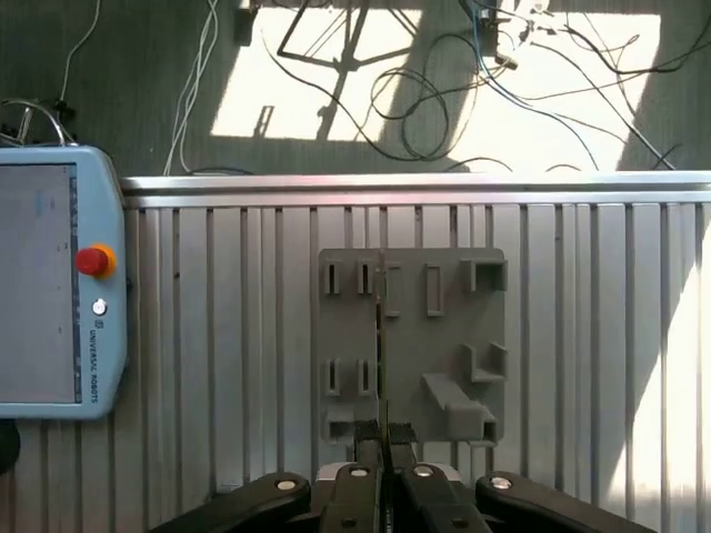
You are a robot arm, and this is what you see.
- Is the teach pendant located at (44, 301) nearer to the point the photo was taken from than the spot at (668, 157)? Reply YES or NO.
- YES
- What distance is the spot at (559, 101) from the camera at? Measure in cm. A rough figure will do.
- ~132 centimeters
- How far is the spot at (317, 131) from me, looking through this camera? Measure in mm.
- ~1336 millimeters
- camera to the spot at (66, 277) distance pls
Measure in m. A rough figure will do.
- ~0.47 meters
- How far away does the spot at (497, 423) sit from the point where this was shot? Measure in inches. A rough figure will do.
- ~18 inches
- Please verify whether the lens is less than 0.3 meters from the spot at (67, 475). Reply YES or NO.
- NO
